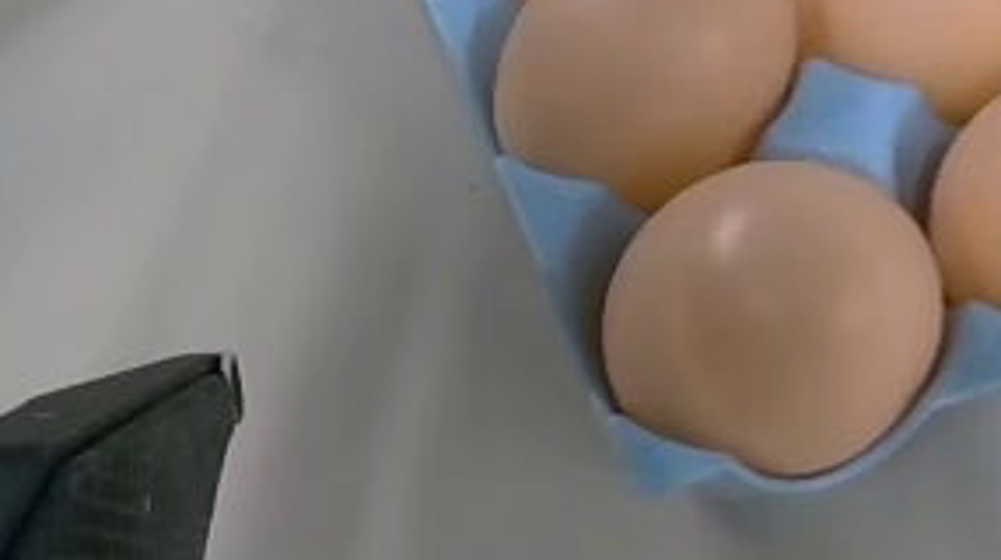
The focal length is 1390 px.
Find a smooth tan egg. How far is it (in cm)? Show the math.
Location: (778, 306)
Opposite edges: (624, 257), (930, 368)
Apparent size = sqrt((930 - 624)**2 + (368 - 257)**2) = 326 px
Real size ~ 2.9 cm
Depth = focal length * real size / apparent size = 1390 * 2.9 / 326 = 12.4 cm
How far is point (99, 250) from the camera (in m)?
0.17
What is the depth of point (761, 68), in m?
0.14
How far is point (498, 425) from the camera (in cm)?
14.6
